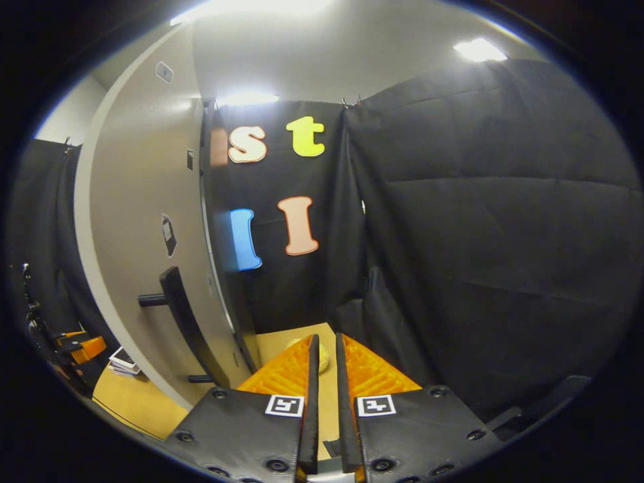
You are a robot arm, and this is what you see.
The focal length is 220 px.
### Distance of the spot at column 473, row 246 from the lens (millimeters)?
Roughly 520 millimeters.

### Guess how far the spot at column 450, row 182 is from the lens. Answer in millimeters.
Close to 566 millimeters.

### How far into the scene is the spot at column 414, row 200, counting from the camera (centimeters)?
The camera is 69.0 centimeters from the spot at column 414, row 200.

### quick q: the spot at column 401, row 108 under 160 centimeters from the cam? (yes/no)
yes

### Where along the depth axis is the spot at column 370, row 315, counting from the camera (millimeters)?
Maybe 924 millimeters.

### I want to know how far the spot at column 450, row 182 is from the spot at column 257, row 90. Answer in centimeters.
Roughly 105.5 centimeters.

